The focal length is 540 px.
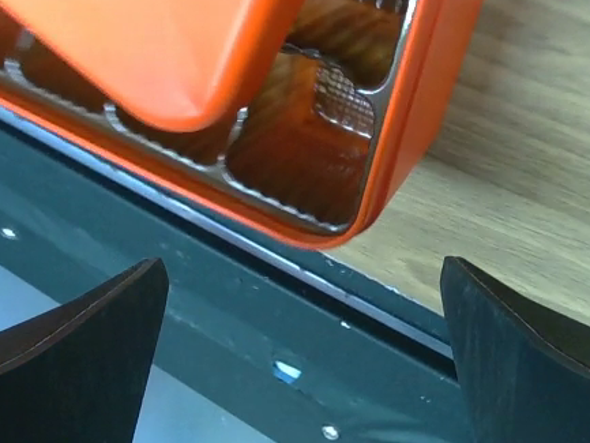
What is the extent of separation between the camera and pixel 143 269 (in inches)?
5.30

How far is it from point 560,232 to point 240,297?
0.531ft

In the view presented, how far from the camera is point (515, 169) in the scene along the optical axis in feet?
0.547

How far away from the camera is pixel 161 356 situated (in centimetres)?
34.9

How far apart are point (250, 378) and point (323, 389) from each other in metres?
0.051

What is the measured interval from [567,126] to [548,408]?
0.101 m

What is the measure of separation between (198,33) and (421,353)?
0.176 m

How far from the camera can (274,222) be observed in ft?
0.515

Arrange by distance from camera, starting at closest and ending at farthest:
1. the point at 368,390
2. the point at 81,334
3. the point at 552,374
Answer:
1. the point at 552,374
2. the point at 81,334
3. the point at 368,390

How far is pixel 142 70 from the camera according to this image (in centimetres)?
12.3

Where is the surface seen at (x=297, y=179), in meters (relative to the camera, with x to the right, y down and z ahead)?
(0.001, -0.013, 0.166)

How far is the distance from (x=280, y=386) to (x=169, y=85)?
216mm

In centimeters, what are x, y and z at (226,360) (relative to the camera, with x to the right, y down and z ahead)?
(-3.9, 8.0, 31.3)

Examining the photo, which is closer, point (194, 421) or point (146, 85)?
point (146, 85)

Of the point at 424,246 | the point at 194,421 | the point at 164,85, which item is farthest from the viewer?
the point at 194,421

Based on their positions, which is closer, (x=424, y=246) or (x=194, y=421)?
(x=424, y=246)

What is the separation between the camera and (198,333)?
0.314 meters

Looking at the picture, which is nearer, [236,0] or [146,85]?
[236,0]

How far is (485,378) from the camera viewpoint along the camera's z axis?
4.25 inches

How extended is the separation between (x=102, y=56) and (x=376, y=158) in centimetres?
6.9

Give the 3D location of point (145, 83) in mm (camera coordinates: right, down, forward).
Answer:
(-35, -32, 124)

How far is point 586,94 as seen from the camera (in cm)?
14.4

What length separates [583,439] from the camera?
6.8cm
